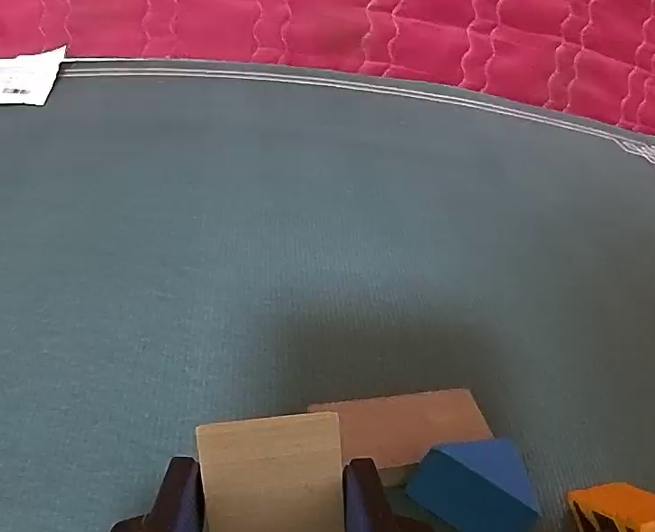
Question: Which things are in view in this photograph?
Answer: The view includes a grey-green fabric surface, pink quilted fabric, a white tag, several coloured blocks, an orange object and dark gripper fingers.

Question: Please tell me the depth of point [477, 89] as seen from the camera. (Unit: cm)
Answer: Approximately 52.2 centimeters

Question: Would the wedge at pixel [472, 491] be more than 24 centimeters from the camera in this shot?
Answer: Nope

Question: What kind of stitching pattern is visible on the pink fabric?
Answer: Wavy quilted lines

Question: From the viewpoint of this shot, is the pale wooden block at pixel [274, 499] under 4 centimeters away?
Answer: Nope

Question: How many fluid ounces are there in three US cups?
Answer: There are 24 US fluid ounces in three US cups.

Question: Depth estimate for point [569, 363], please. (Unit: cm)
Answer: Approximately 23.2 centimeters

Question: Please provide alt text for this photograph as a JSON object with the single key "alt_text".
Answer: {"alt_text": "Toy blocks near the lower edge of a grey-green fabric surface, with pink fabric along the top."}

